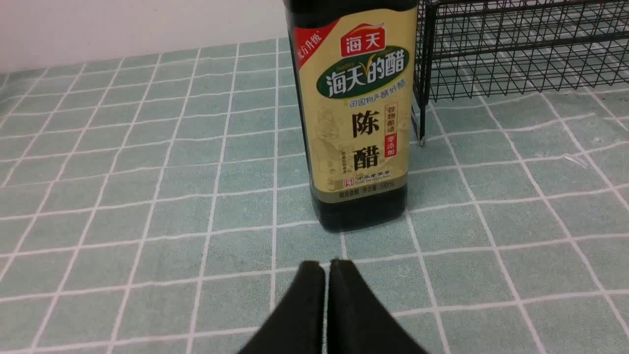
**Question:** What's the camera's distance to the spot at pixel (602, 218)?
A: 17.4 cm
B: 29.6 cm
C: 10.2 cm
**Answer:** B

**Question:** Is the spot at pixel (80, 142) nearer to the point the photo was taken from than the spot at pixel (318, 154)?
A: No
B: Yes
**Answer:** A

**Question:** Depth to the spot at pixel (322, 187), please.
A: 54.1 cm
B: 27.8 cm
**Answer:** B

**Question:** Which is further into the scene, the spot at pixel (47, 51) or the spot at pixel (308, 43)?
A: the spot at pixel (308, 43)
B: the spot at pixel (47, 51)
**Answer:** B

**Question:** Please report the distance between the lens and the spot at pixel (255, 35).
A: 17.0 cm
B: 95.6 cm
C: 30.2 cm
D: 53.8 cm
**Answer:** D

**Question:** Could you work out the distance between the spot at pixel (602, 218) and the spot at pixel (308, 43)?
A: 22.9 cm
B: 40.6 cm
**Answer:** A

